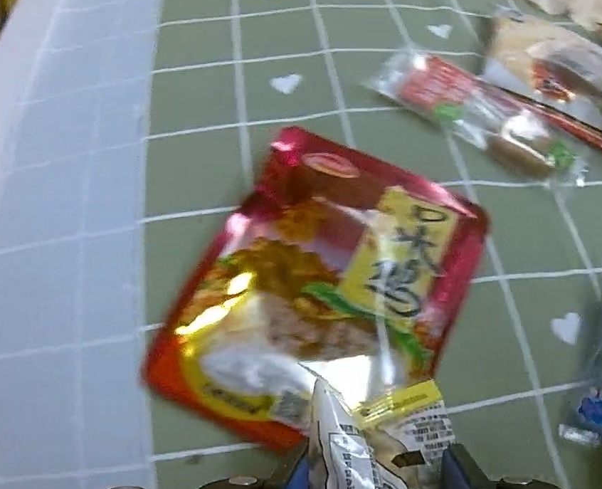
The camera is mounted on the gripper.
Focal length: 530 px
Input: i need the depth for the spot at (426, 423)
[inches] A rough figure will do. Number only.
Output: 6
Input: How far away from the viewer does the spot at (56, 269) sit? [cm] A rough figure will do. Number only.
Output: 21
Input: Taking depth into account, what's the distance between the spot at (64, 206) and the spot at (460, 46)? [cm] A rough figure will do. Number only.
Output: 23
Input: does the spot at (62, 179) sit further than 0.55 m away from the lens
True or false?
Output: false
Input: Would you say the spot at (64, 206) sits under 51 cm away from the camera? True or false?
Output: true
